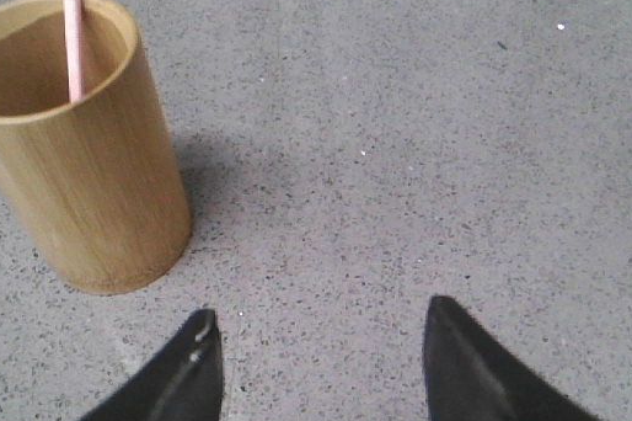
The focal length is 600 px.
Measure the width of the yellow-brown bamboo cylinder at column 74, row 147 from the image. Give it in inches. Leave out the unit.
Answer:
3.0
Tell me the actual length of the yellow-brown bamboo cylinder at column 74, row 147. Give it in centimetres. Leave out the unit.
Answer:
14.6
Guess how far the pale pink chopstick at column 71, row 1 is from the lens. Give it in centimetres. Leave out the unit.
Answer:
26.7
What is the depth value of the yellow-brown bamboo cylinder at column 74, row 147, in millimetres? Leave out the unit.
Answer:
236
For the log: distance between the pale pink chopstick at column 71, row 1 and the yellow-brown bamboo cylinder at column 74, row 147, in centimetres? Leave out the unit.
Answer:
7.3
